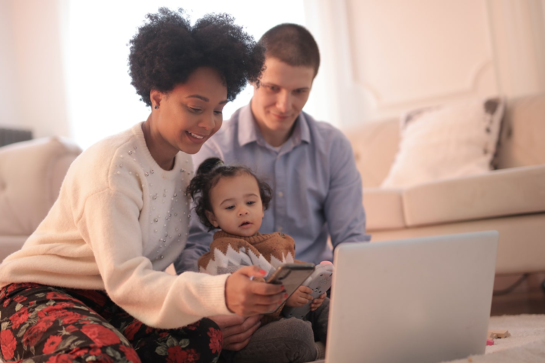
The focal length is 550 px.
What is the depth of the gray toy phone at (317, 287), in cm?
117.0
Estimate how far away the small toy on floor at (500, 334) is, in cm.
132.2
